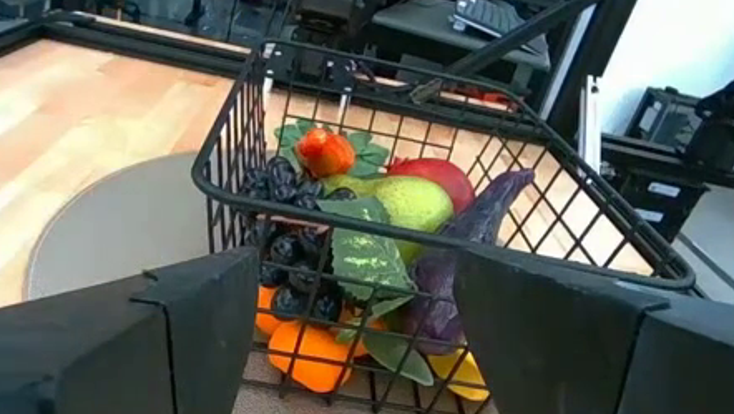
Input: depth from camera for the spot at pixel (153, 140)
I need it in cm. No need to be exact. Answer in JSON.
Output: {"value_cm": 53}
Input: Camera-to-spot at pixel (200, 371) range, in cm? No need to be exact. Answer in JSON.
Output: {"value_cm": 7}
Input: Tell me the distance from the camera to the spot at pixel (723, 331). I need it in cm. No need to be exact. Answer in JSON.
Output: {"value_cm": 6}
Input: Now find how far the spot at pixel (347, 123) is from the spot at pixel (48, 288). I need it in cm. No need to be exact. Answer in JSON.
Output: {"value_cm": 45}
Input: For the spot at pixel (553, 291) and the spot at pixel (349, 225), which is farther from the camera? Answer in JSON.
Output: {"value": "spot at pixel (349, 225)"}
Input: camera to the spot at pixel (48, 288) distance pls
I need it in cm. No need to be exact. Answer in JSON.
Output: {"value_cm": 33}
